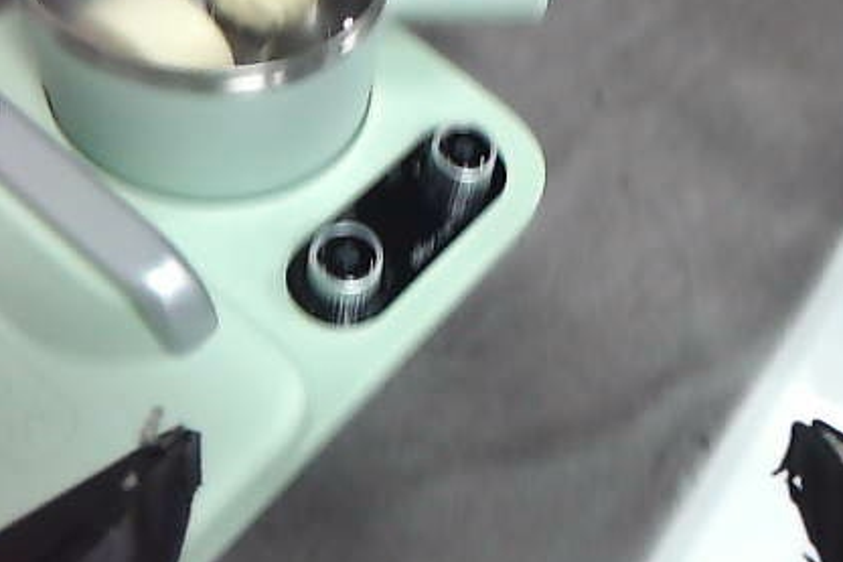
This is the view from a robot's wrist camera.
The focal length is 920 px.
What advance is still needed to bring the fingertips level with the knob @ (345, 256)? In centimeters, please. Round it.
27
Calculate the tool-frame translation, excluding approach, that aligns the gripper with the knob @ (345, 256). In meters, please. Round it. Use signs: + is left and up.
(0.07, -0.08)
